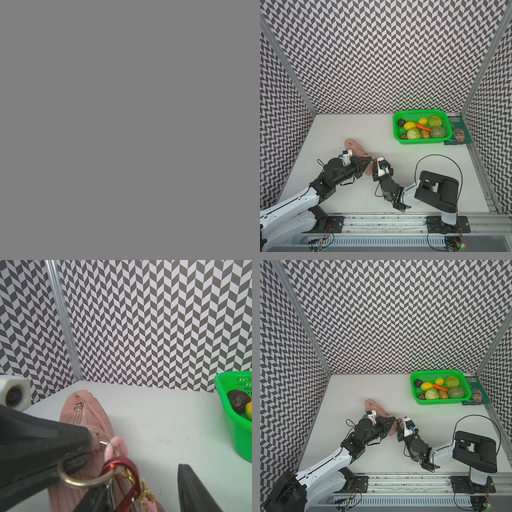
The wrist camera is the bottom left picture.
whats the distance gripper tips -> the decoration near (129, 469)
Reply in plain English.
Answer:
Distance from the claw tips to the decoration near (129, 469) is estimated at 0.007 m.
